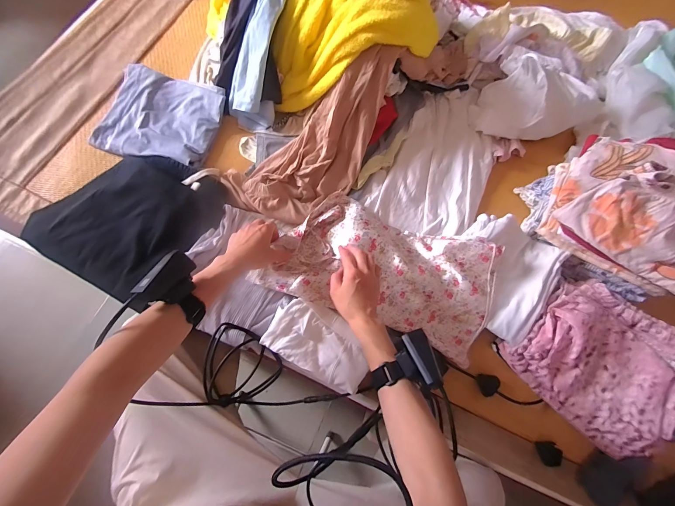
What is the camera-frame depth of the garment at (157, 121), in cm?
61.7
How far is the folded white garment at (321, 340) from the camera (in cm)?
50.8
